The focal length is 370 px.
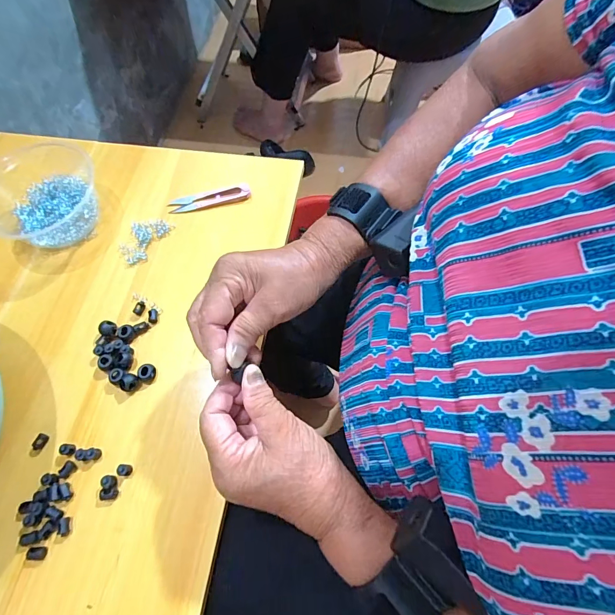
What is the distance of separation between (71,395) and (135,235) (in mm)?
192

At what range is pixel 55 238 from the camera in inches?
16.26

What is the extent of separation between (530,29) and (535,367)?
0.222 m

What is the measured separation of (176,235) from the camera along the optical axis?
43.4cm

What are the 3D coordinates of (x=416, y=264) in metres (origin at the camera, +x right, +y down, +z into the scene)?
(0.070, -0.029, 0.246)

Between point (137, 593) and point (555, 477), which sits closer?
point (555, 477)

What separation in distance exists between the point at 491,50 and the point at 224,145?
1062mm

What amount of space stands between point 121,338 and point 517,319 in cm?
34.9

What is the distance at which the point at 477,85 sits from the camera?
29.5cm

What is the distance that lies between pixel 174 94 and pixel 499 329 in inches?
52.41

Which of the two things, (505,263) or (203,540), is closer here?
(505,263)

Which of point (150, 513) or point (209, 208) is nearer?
point (150, 513)

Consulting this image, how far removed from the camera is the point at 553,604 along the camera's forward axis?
0.147 metres

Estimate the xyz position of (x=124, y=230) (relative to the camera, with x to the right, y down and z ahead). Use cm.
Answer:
(-22.5, -9.4, 43.1)

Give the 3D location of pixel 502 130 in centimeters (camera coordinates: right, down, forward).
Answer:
(10.4, -9.6, 20.6)

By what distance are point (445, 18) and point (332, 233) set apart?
0.838m

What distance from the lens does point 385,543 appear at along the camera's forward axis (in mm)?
227

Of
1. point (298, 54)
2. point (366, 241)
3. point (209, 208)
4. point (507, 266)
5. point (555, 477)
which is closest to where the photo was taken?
point (555, 477)

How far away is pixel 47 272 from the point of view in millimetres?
410

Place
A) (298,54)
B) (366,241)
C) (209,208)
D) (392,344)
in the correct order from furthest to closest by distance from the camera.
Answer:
(298,54) > (209,208) > (366,241) > (392,344)

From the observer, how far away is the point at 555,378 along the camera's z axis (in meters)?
0.160

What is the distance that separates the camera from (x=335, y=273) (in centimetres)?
29.3

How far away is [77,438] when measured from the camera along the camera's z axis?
1.098 ft
